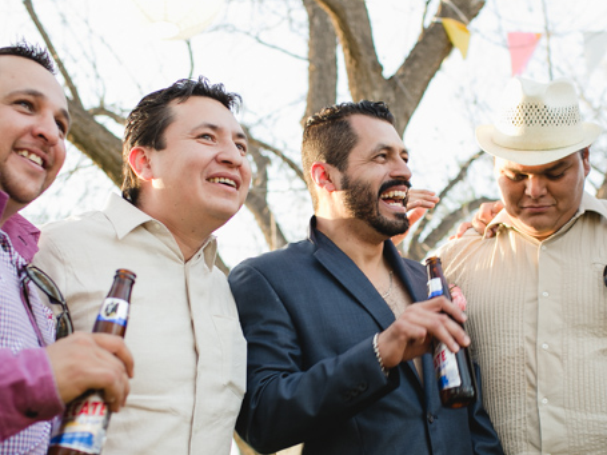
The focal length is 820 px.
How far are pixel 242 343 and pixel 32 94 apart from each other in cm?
111

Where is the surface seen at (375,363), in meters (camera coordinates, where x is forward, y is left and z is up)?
(2.65, -0.24, -0.45)

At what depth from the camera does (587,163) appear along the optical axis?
3.73 metres

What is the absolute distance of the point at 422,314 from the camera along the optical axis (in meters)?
2.62

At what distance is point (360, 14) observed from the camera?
668 cm

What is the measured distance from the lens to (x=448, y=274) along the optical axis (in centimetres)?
382

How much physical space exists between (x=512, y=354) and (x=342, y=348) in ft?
2.56

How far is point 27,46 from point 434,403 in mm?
1924

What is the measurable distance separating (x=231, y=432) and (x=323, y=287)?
70 centimetres

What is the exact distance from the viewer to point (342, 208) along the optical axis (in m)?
3.58

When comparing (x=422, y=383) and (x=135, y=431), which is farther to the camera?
(x=422, y=383)

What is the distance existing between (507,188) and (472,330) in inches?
25.4

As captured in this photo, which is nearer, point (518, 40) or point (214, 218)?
point (214, 218)

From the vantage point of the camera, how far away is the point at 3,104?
259cm

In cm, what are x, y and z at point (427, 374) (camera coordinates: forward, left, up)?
(308, -48, -56)

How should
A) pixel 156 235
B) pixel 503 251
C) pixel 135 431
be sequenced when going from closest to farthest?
pixel 135 431 < pixel 156 235 < pixel 503 251

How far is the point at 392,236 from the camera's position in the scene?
3.56 m

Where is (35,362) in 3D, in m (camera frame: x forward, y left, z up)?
(1.83, 0.59, -0.30)

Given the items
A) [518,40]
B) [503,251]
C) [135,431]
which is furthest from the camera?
[518,40]

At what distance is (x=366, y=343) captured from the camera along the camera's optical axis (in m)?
2.70

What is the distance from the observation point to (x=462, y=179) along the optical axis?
367 inches

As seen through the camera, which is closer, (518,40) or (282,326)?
(282,326)

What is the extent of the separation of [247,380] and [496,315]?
3.76 ft
